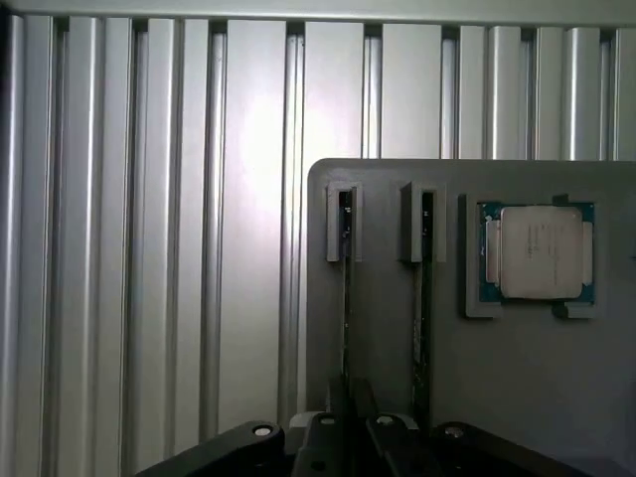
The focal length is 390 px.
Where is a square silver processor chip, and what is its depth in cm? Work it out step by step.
Pixel: (538, 252)
Edges: (543, 206), (543, 299)
Size in pixels = 299 - 206 = 93 px
Physical size ~ 4.2 cm
Distance from the camera = focal length * physical size / size in pixels = 390 * 4.2 / 93 = 17.6 cm
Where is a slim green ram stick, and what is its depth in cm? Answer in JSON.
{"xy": [345, 298], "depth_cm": 19.0}
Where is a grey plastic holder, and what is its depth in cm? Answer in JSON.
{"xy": [516, 397], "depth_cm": 18.9}
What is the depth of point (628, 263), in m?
0.19
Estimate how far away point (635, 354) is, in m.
0.19
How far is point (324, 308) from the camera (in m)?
0.19
